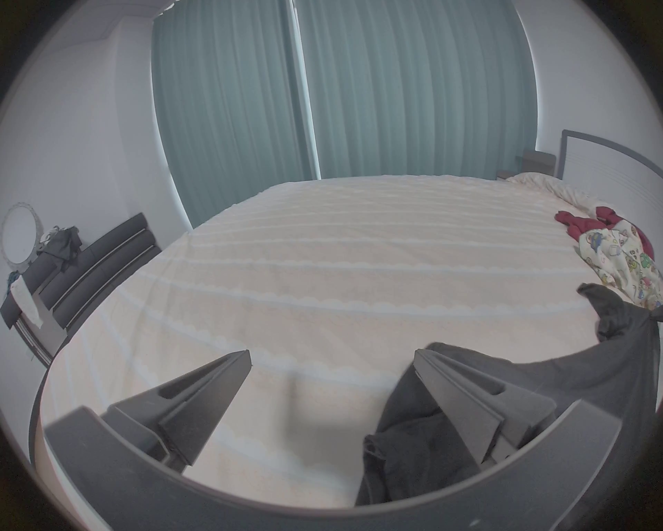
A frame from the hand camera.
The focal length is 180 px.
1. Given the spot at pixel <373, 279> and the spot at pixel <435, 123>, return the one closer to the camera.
The spot at pixel <373, 279>
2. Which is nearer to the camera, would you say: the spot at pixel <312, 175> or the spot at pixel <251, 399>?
The spot at pixel <251, 399>
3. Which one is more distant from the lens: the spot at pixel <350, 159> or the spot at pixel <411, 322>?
The spot at pixel <350, 159>
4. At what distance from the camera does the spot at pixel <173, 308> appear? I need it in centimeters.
Approximately 21.8 cm
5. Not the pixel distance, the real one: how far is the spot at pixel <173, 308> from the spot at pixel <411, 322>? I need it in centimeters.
Approximately 32.9 cm
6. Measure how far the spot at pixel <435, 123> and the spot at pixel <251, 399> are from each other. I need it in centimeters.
Approximately 152.4 cm
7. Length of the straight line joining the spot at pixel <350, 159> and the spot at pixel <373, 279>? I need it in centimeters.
Approximately 121.5 cm
